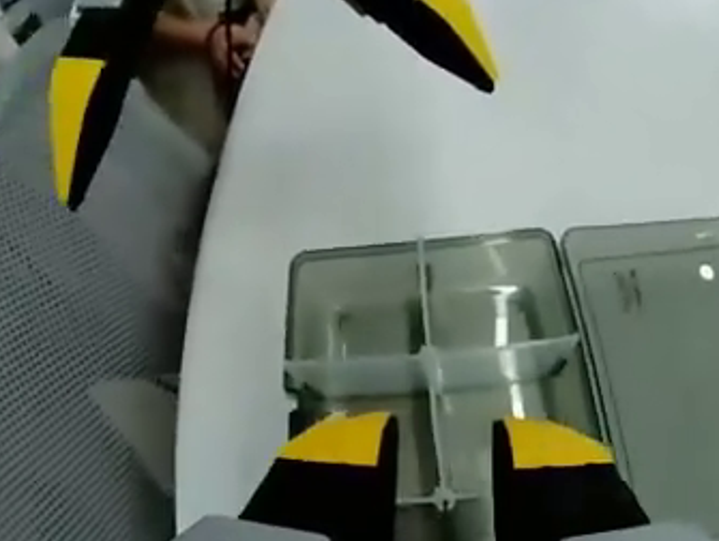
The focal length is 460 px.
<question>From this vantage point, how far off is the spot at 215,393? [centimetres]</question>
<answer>22.4 cm</answer>
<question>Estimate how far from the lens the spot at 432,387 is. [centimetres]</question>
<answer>19.4 cm</answer>
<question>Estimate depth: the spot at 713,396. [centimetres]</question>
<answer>15.0 cm</answer>
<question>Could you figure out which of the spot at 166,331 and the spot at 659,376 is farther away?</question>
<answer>the spot at 166,331</answer>
